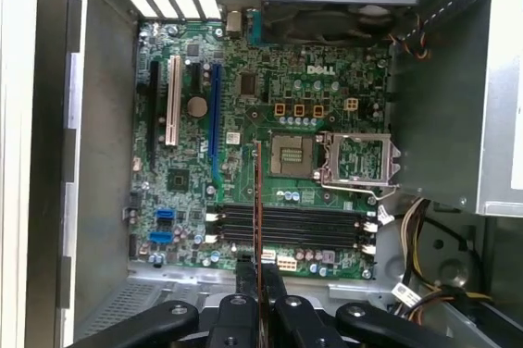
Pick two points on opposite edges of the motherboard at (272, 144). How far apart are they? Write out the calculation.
Actual span ≈ 24.2 cm
Opposite edges: (134, 135), (384, 152)
Span in the image = √((384 - 134)² + (152 - 135)²) = 251 px
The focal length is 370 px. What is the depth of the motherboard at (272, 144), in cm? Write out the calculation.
Depth = focal length × actual span / span in the image = 370 × 24.2 / 251 = 35.7 cm
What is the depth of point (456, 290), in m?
0.30
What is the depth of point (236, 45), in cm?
35.7
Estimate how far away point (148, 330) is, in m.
0.10
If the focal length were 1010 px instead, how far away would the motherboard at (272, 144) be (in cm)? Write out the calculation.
Depth = focal length × actual span / span in the image = 1010 × 24.2 / 251 = 97.4 cm
